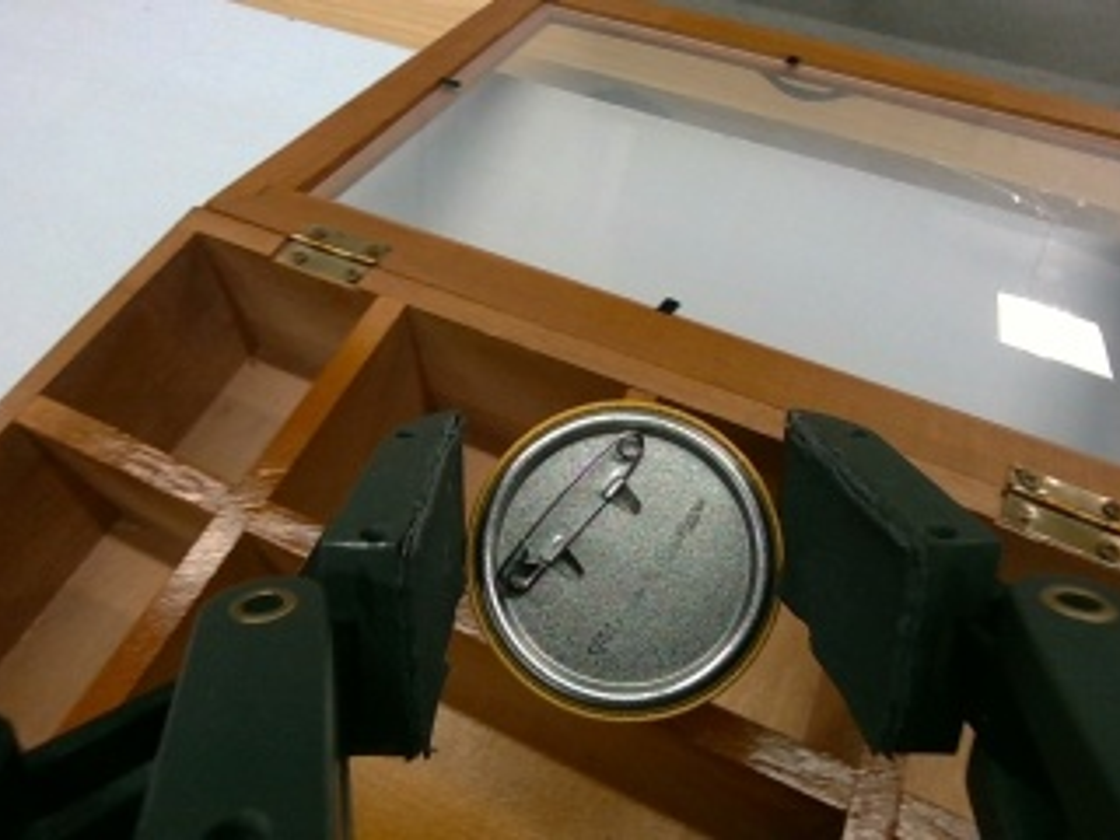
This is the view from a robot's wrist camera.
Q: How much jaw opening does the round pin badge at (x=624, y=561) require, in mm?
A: Approximately 35 millimeters.
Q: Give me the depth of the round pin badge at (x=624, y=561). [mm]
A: Approximately 87 millimeters.
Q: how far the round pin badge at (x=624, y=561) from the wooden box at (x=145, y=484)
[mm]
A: Approximately 118 millimeters.
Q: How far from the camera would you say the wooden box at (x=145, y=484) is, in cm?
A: Approximately 15.8 centimeters.
